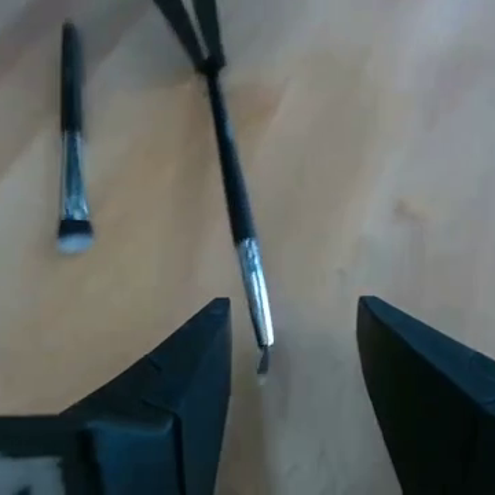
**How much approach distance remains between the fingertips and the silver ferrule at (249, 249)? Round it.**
3 cm.

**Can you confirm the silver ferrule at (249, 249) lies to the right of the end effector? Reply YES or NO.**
NO.

